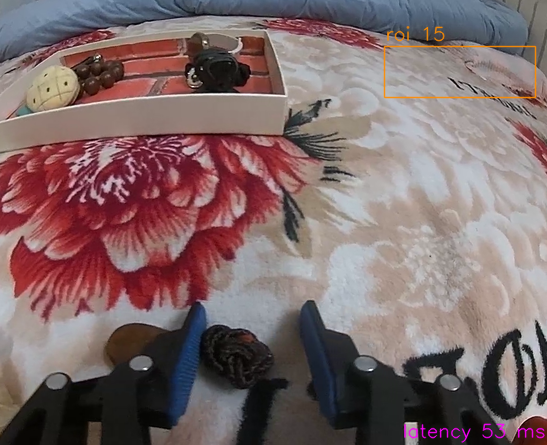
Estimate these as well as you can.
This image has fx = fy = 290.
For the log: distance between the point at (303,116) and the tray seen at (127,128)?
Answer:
14.9 cm
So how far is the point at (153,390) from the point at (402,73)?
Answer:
46.5 cm
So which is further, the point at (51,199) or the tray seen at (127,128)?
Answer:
The tray seen at (127,128)
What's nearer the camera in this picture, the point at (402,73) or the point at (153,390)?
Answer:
The point at (153,390)
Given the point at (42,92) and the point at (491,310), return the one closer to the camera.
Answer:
The point at (491,310)
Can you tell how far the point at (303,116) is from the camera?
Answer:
24.8 cm
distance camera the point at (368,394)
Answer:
6.1 cm
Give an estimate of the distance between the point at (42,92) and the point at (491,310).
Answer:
39.1 cm
